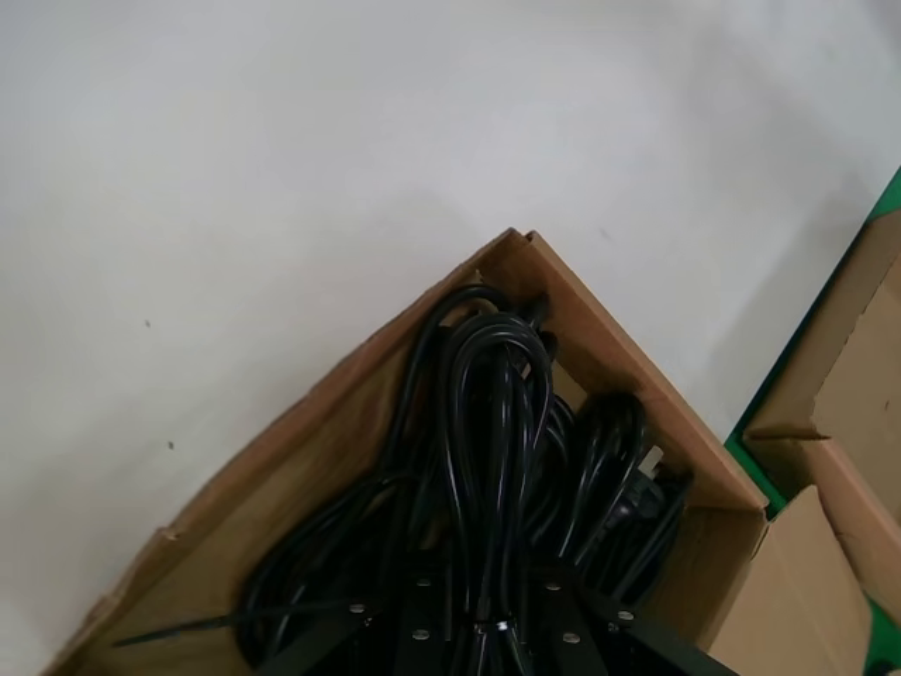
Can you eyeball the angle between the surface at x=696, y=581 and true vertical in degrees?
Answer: 15°
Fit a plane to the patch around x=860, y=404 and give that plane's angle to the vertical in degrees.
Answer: 88°
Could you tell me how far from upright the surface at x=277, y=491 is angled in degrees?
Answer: 82°
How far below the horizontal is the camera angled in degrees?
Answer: 67°
